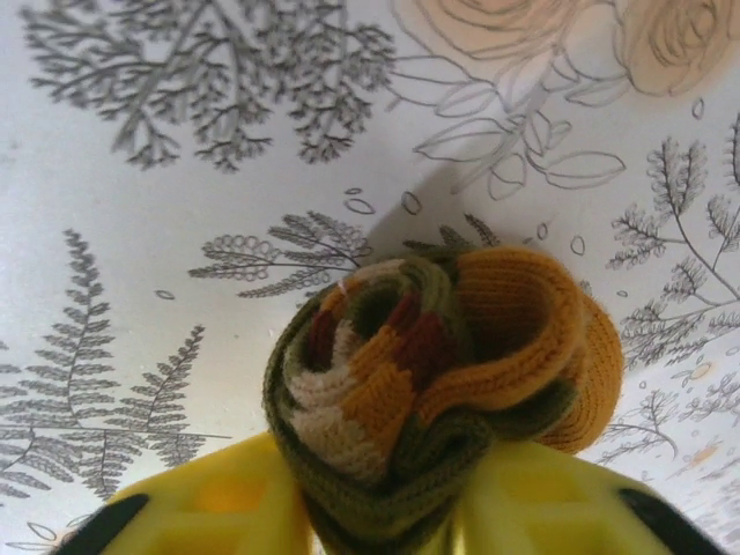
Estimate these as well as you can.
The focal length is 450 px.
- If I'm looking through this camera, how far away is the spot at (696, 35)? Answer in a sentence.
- The camera is 84 millimetres from the spot at (696, 35).
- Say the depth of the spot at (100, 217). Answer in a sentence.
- It's about 71 millimetres away.
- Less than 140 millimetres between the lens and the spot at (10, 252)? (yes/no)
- Yes.
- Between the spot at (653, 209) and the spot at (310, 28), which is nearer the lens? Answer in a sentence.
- The spot at (310, 28) is in front.
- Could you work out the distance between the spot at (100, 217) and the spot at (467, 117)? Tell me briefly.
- Best guess: 64 millimetres.
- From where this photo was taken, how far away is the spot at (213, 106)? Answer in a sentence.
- It's roughly 67 millimetres from the lens.
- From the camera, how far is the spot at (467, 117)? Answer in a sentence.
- Its depth is about 80 millimetres.
